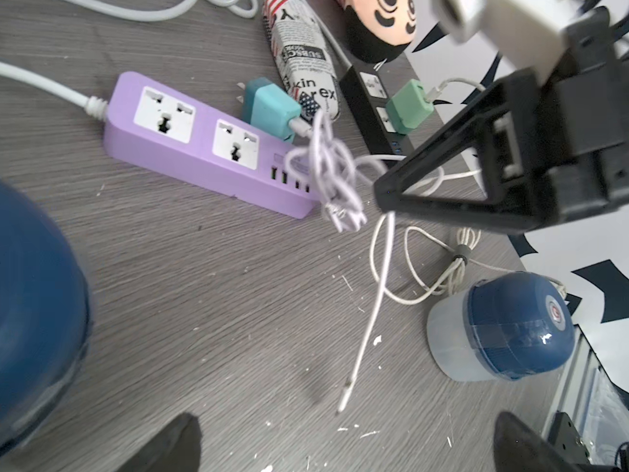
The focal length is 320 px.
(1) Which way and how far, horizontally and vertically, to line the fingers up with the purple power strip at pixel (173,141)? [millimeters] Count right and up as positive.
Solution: -112, +52
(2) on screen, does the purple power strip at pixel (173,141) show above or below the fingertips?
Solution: above
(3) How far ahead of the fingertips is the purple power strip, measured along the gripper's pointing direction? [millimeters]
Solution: 163
